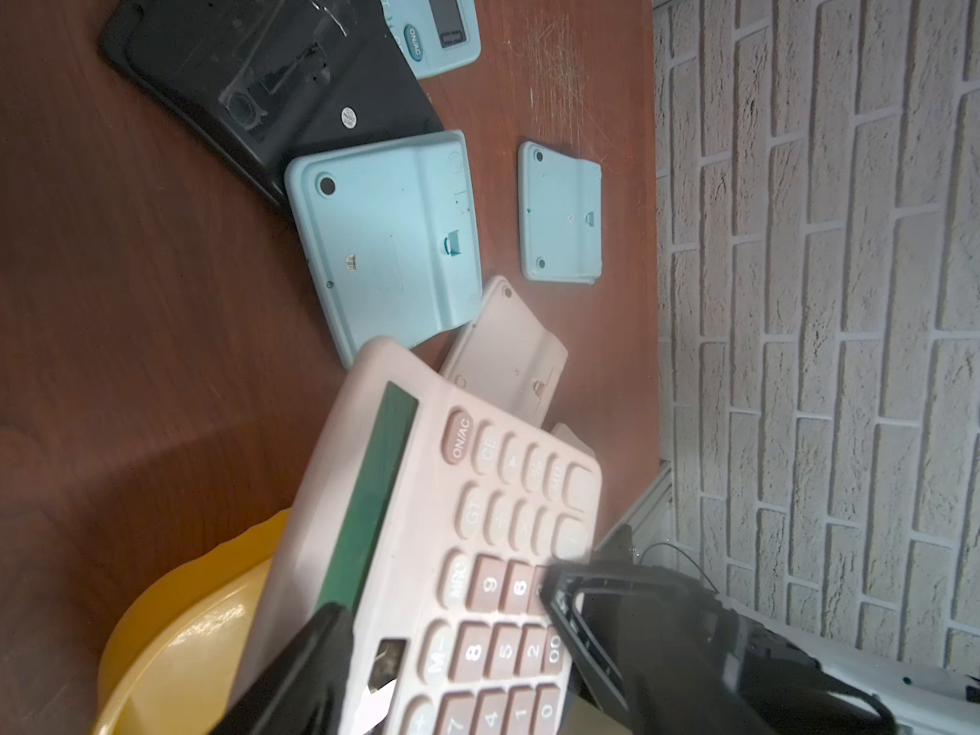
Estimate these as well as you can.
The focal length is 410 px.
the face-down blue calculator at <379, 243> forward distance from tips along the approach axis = 19.3cm
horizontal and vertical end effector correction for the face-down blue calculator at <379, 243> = Left by 6.6cm, then up by 4.4cm
